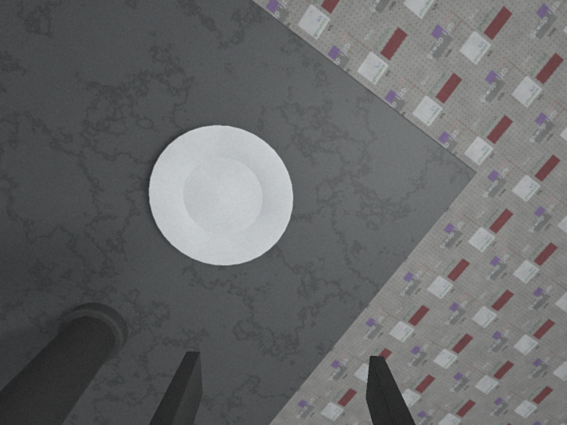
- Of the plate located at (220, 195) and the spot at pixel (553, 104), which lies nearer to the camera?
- The plate located at (220, 195)
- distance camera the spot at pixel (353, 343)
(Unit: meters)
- Approx. 1.515 m
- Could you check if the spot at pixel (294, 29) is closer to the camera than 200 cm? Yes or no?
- Yes
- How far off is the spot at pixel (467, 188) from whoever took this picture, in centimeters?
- Approx. 134.0 cm
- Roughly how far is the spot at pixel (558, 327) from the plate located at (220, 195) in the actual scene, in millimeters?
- Approx. 1812 mm
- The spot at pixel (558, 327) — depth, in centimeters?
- Approx. 152.2 cm
